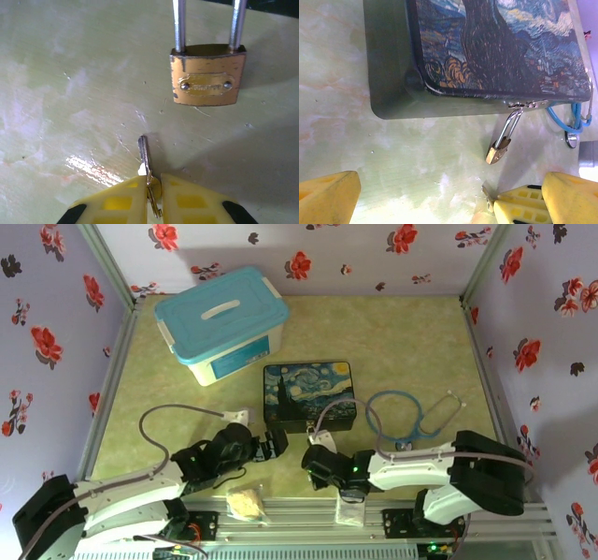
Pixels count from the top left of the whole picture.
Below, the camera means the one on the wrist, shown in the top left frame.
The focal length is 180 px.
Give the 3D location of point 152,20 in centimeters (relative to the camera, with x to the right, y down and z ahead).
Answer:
(0.1, -5.3, 10.4)

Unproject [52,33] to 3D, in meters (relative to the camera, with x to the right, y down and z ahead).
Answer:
(-0.064, -0.051, 0.117)

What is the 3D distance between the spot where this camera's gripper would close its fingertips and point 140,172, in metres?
0.01

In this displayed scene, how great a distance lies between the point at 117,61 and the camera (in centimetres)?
10.6

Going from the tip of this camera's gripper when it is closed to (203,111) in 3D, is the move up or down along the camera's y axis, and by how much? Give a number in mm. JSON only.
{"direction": "up", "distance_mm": 37}

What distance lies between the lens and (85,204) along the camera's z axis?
64mm

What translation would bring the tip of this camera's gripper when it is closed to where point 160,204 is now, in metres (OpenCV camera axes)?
(0.003, 0.012, 0.002)

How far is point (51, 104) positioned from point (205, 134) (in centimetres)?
9.3

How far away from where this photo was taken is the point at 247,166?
0.09 metres

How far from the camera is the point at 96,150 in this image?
104 mm

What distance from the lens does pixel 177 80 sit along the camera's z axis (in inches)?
3.19

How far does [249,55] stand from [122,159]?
0.285 ft

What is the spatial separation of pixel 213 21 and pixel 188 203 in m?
0.09

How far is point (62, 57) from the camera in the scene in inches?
4.48

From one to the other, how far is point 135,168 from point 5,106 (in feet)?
0.32

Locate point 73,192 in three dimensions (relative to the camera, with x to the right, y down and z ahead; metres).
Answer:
(-0.045, 0.046, 0.105)

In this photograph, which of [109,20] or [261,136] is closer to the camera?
[261,136]

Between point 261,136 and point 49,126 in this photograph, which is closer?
point 261,136

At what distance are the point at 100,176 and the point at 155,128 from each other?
0.136 ft

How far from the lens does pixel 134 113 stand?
10.2cm

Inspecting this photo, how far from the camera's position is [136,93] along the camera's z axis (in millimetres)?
102

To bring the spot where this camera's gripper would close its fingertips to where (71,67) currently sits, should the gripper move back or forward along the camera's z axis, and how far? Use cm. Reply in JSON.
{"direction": "forward", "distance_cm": 1.9}

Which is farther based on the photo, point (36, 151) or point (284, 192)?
point (36, 151)

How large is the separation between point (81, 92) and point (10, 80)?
2.14 inches

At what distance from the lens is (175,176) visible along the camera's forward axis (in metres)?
0.09
